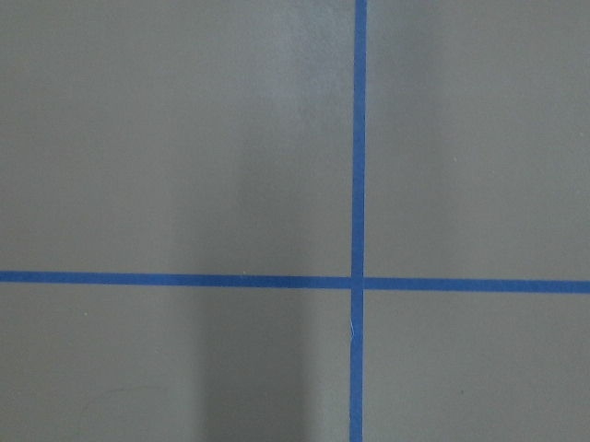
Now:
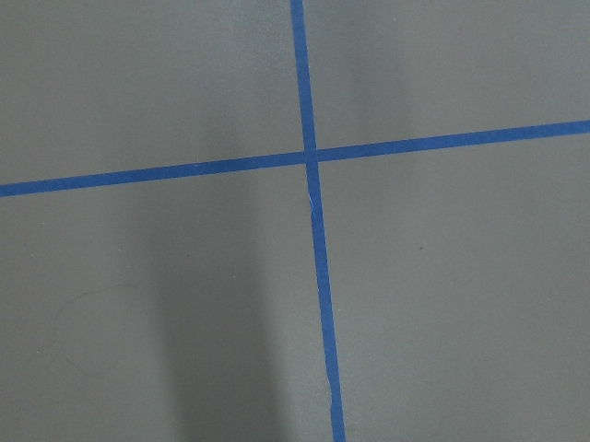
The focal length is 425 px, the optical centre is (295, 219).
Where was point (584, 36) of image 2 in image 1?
out of view
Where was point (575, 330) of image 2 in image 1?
out of view
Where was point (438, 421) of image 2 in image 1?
out of view
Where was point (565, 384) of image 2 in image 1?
out of view
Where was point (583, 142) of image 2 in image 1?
out of view
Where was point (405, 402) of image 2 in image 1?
out of view
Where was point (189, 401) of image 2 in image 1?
out of view
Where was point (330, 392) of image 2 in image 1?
out of view
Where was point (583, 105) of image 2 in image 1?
out of view
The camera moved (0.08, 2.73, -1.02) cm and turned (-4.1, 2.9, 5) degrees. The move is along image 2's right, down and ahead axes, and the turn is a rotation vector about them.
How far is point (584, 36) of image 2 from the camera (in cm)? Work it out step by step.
Same point in image 1: out of view, so can't triangulate
Depth by eye ≈ 34.3 cm
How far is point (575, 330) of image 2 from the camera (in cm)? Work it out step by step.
Same point in image 1: out of view, so can't triangulate
Depth by eye ≈ 34.4 cm
